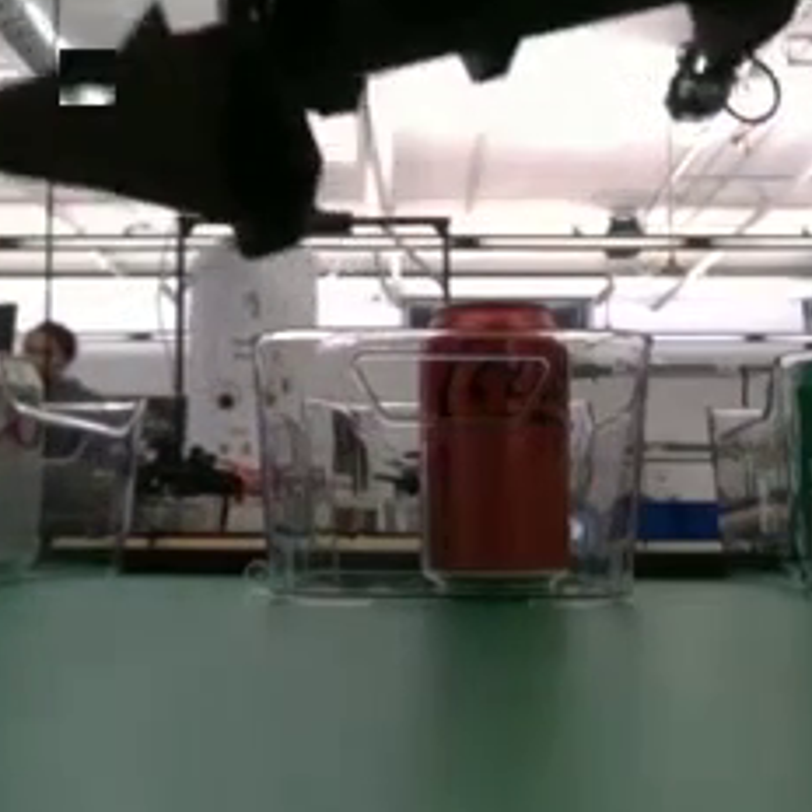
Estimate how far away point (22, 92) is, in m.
0.292
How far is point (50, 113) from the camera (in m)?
0.292
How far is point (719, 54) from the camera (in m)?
0.304
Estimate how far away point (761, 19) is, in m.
0.283
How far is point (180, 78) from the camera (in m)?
0.305
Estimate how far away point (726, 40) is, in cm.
29.9
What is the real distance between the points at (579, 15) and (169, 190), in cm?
11.4
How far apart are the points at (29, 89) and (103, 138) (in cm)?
2.2
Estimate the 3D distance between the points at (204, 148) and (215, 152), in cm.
0.3
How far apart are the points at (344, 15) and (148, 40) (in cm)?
8.2
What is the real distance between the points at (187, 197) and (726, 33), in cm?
14.8
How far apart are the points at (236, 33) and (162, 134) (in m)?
0.034
